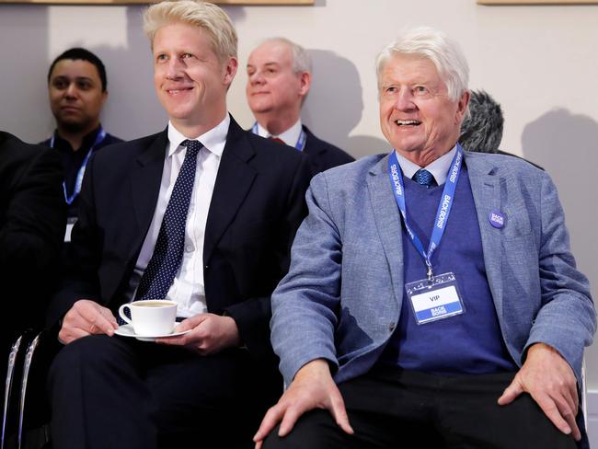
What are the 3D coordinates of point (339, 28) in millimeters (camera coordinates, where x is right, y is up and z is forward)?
(198, 945, 3949)

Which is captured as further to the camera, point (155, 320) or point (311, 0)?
point (311, 0)

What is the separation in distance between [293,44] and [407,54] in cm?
168

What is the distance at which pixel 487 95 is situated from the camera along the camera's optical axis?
341cm

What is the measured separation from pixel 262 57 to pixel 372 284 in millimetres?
2140

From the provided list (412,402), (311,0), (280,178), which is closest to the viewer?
(412,402)

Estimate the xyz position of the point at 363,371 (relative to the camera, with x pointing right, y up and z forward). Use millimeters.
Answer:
(172, -389, 2166)

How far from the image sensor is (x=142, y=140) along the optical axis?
2.75 m

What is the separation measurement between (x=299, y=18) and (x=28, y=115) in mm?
1454

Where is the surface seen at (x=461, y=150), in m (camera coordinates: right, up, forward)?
(0.49, 0.22, 2.48)

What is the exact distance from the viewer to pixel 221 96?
2711mm

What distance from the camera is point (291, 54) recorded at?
3957mm

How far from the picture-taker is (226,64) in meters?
2.72

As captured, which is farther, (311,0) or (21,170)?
(311,0)

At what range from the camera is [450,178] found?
235cm

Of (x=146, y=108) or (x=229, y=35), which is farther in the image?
(x=146, y=108)

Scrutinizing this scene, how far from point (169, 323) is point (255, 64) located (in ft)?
7.30

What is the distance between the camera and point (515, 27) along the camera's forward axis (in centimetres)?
384

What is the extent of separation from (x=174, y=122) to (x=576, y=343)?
142 cm

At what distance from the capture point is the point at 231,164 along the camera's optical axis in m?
2.61

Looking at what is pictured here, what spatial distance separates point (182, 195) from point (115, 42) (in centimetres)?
176

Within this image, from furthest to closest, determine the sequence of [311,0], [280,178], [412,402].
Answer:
1. [311,0]
2. [280,178]
3. [412,402]

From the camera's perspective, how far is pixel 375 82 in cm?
396
